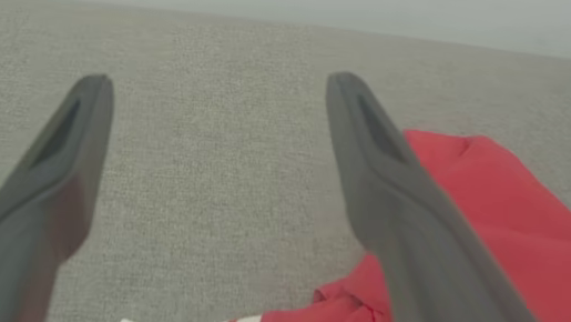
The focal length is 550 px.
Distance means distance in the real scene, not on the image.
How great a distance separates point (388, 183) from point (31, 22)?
39.7 cm

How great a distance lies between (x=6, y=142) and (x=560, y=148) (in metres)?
0.364

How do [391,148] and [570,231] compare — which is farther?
[570,231]

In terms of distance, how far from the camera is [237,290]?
0.263 m

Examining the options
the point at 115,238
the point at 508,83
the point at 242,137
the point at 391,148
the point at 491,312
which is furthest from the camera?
the point at 508,83

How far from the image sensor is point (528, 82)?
18.66 inches

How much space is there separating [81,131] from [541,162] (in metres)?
0.361

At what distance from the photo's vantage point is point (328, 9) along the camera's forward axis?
658 mm

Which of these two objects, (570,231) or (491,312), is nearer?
(491,312)

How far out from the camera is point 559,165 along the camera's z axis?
38.4cm

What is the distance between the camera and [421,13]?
0.681 metres

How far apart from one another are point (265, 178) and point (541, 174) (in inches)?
7.27

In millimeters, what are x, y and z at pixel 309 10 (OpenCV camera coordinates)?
(29, -184, 655)

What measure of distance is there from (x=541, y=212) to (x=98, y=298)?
0.223 meters

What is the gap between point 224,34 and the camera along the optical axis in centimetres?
43.8

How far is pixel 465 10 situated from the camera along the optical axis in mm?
687

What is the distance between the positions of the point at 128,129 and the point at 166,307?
118 millimetres

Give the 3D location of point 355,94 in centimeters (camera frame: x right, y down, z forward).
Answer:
(1.2, -1.2, 9.7)

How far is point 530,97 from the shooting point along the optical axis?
45.1 cm

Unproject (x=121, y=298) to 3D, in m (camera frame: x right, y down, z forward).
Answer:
(-0.072, 0.059, 0.247)

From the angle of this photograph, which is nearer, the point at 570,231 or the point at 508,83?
the point at 570,231

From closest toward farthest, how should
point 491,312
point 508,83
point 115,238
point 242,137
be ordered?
point 491,312
point 115,238
point 242,137
point 508,83

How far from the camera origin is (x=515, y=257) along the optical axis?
26.6 cm
